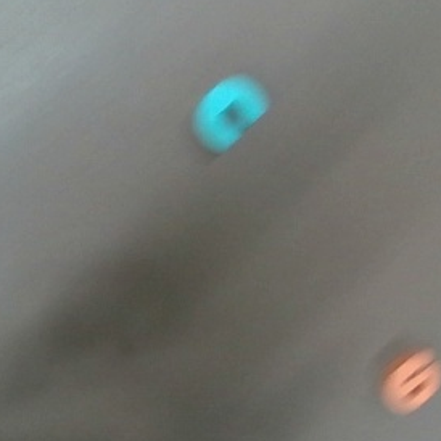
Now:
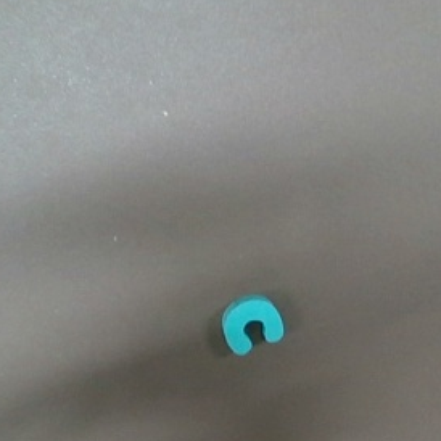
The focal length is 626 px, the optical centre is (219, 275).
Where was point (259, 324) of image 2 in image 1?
[235, 104]
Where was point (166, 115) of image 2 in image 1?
out of view
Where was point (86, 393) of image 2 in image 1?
[97, 247]
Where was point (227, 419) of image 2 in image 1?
[244, 219]
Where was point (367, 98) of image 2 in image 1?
out of view
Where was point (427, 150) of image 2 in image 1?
out of view
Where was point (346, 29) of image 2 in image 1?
out of view
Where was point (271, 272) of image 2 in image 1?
[225, 51]
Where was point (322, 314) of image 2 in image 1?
[292, 76]
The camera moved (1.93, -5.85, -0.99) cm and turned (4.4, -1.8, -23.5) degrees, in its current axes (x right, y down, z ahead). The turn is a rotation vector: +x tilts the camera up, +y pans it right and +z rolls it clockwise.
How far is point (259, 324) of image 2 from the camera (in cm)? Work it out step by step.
In image 1: (235, 104)
Lens distortion: small
Corrected for the turn = (235, 104) rotated by (-4.4, 1.8, 23.5) degrees = (310, 177)
Disparity in y = 177 - 324 = -147 px
Pixels from centre = 177 - 275 = -98 px
Depth = (focal length · move down - pixels from centre · move ahead) / disparity = (626 · (-5.85) - (-98) · (-0.99)) / (-147) = (-3662.1 - 97.02) / (-147) = -3759.12 / (-147) = 25.6 cm
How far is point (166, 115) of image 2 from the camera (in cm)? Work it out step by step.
In image 1: out of view, so can't triangulate
Estimated depth ≈ 24.0 cm
